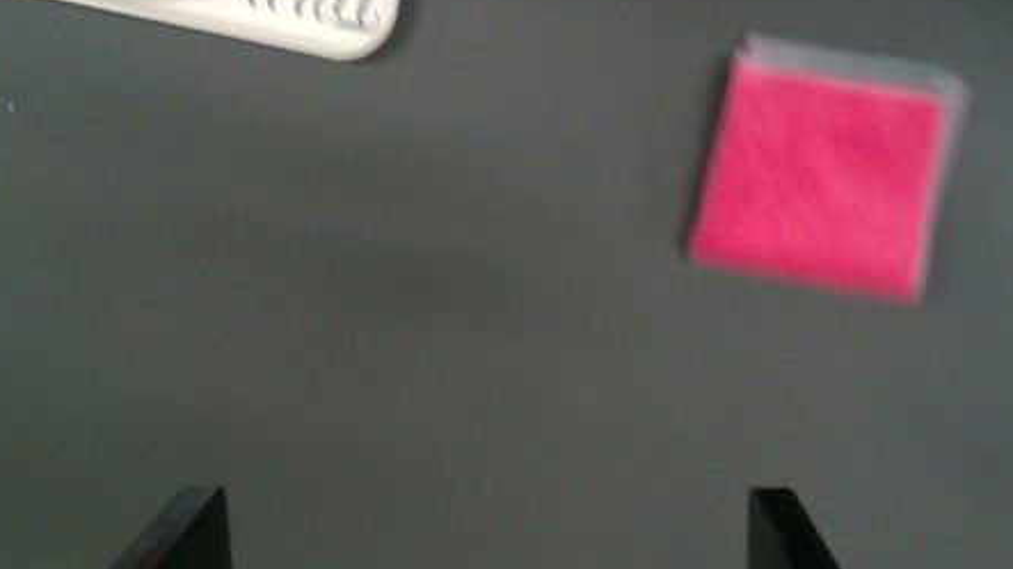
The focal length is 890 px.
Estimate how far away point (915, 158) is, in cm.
45.4
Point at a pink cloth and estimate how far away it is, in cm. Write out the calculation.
Position in the image: (831, 151)
Endpoints: (802, 283), (852, 55)
Span in pixels = sqrt((852 - 802)^2 + (283 - 55)^2) = 233 px
Actual span ≈ 12.3 cm
Depth = focal length * actual span / span in pixels = 890 * 12.3 / 233 = 47.0 cm
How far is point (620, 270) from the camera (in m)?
0.51
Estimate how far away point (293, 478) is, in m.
0.58
